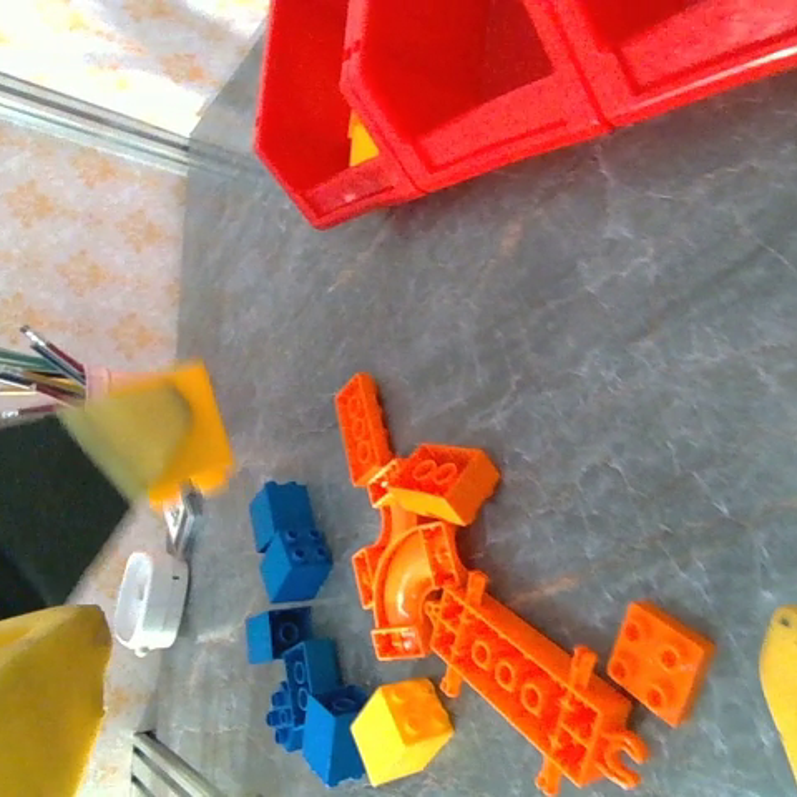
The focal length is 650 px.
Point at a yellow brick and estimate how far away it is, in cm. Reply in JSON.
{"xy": [400, 729], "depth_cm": 31.2}
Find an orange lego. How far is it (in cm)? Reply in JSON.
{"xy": [658, 663], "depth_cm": 23.1}
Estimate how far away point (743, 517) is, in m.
0.224
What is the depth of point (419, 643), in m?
0.324
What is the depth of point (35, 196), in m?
0.750
